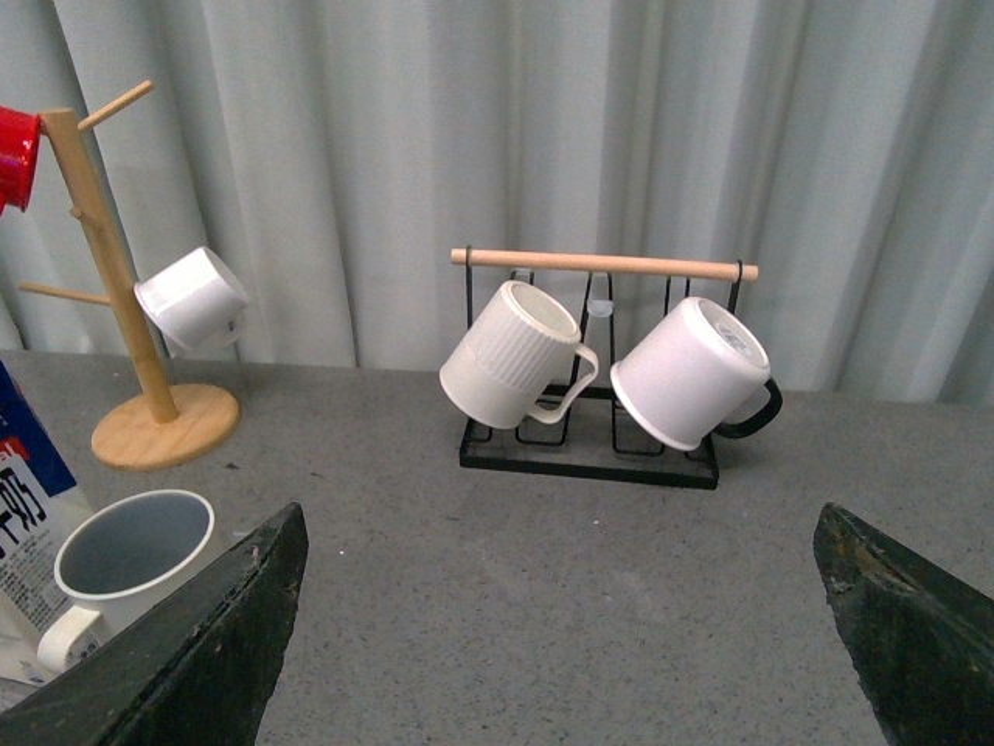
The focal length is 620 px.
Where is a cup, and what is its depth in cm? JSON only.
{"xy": [522, 341], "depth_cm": 46.4}
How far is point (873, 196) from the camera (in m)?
0.556
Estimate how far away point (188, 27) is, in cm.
54.1
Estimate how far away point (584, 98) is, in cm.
54.5
